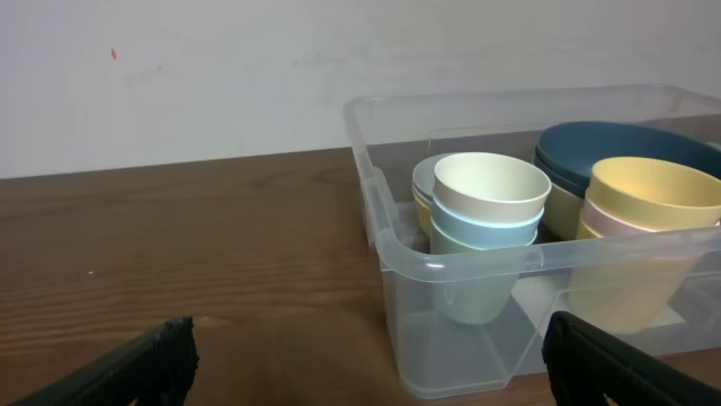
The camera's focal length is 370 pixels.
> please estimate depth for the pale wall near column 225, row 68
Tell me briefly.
Depth: 52.0cm.
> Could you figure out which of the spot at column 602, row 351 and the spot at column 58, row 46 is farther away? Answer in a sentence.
That would be the spot at column 58, row 46.
